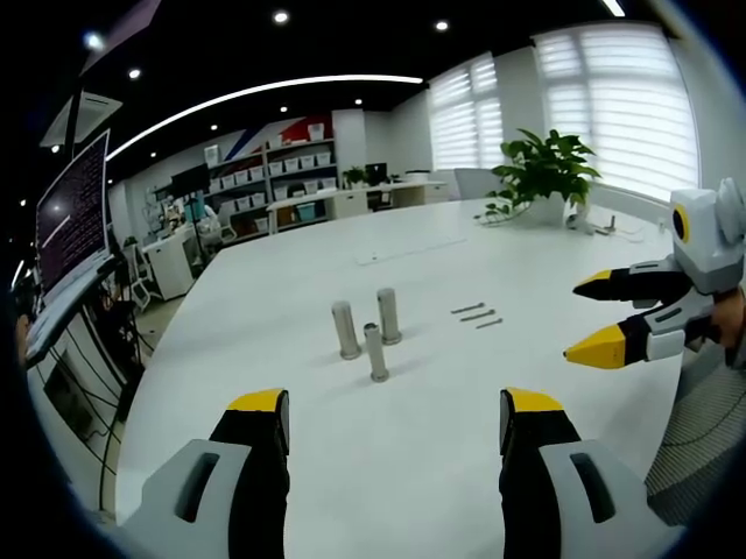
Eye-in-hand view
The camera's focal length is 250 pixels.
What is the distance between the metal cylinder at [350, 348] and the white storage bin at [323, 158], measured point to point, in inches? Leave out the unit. 199.6
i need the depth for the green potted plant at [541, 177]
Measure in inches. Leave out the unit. 26.4
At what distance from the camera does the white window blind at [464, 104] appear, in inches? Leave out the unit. 113.3
